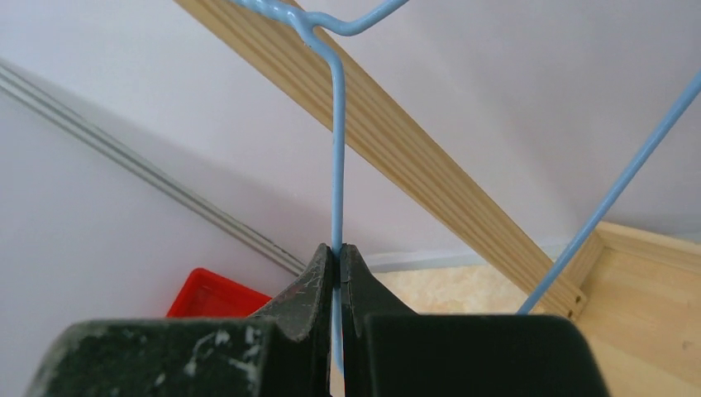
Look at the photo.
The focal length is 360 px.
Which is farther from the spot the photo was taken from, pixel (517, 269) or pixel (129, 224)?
Pixel (129, 224)
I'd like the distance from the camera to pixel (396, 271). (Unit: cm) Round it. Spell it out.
Seventy-six centimetres
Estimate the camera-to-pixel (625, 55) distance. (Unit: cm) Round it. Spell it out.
Thirty-three centimetres
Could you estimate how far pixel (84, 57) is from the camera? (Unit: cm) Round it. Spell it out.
Fifty-six centimetres
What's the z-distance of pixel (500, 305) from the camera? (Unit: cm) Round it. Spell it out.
Fifty-six centimetres
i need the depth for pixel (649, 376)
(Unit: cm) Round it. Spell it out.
Thirty-nine centimetres
